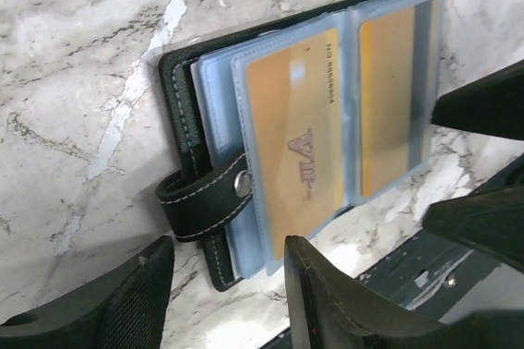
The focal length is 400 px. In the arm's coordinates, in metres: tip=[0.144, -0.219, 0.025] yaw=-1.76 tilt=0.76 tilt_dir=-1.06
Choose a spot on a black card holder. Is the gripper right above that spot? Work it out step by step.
Black card holder: at (199, 186)
Where the gripper would land: (214, 233)
Offset right in the picture ≈ -0.011 m
Offset up in the picture ≈ 0.025 m
Picture right, in the arm's axes = (cos(yaw), sin(yaw)) = (cos(-1.76), sin(-1.76)) = (-0.188, -0.982)
Picture up, in the arm's axes = (-sin(yaw), cos(yaw)) = (0.982, -0.188)
Move = offset right × picture right + offset up × picture up = -0.011 × (-0.188, -0.982) + 0.025 × (0.982, -0.188) = (0.027, 0.006) m
New position = tip + move = (0.144, -0.219) + (0.027, 0.006) = (0.171, -0.213) m
Length of the move = √(0.027² + 0.006²) = 0.028 m
Lined up (within 0.02 m)? 0.028 ≥ 0.02, so no
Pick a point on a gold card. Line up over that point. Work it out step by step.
Gold card: at (387, 32)
Where the gripper would land: (214, 233)
Offset right in the picture ≈ 0.087 m
Offset up in the picture ≈ 0.072 m
Picture right, in the arm's axes = (cos(yaw), sin(yaw)) = (cos(-1.76), sin(-1.76)) = (-0.188, -0.982)
Picture up, in the arm's axes = (-sin(yaw), cos(yaw)) = (0.982, -0.188)
Move = offset right × picture right + offset up × picture up = 0.087 × (-0.188, -0.982) + 0.072 × (0.982, -0.188) = (0.054, -0.099) m
New position = tip + move = (0.144, -0.219) + (0.054, -0.099) = (0.198, -0.318) m
Length of the move = √(0.054² + (-0.099)²) = 0.113 m
Lined up before the move (within 0.02 m)? 0.113 ≥ 0.02, so no
